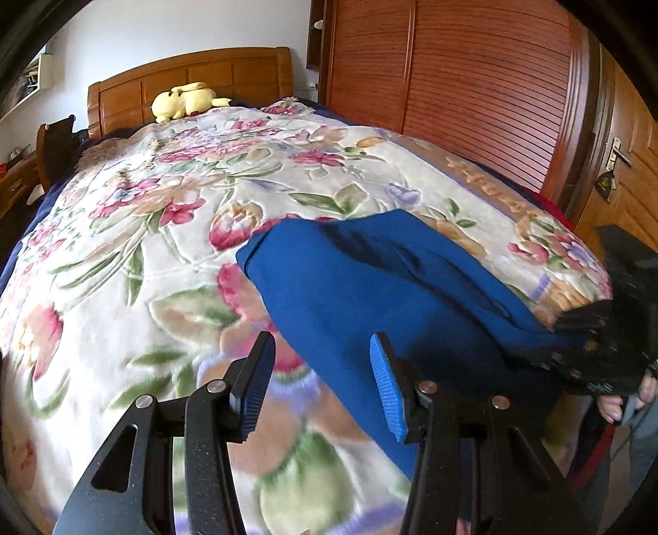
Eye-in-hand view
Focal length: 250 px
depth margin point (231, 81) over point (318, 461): 41.2 inches
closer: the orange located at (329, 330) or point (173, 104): no orange visible
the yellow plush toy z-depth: 38.3 inches
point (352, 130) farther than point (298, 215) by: 12.1 inches
